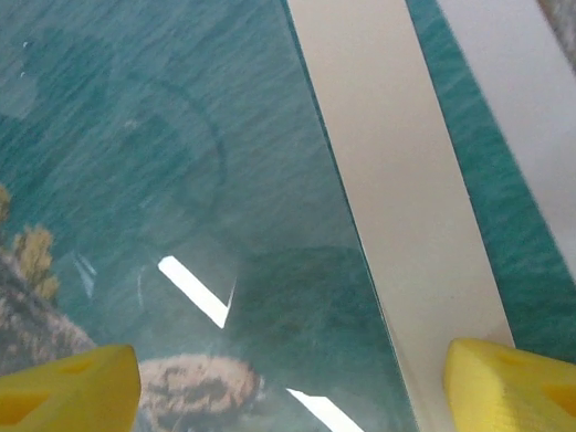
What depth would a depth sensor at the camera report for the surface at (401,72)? 0.093 m
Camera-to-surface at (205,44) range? 0.108 m
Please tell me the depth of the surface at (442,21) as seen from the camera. 0.090 m
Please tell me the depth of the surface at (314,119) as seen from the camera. 0.101 m
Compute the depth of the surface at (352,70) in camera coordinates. 0.097 m
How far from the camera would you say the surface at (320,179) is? 0.101 m
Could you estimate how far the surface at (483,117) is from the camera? 0.089 m
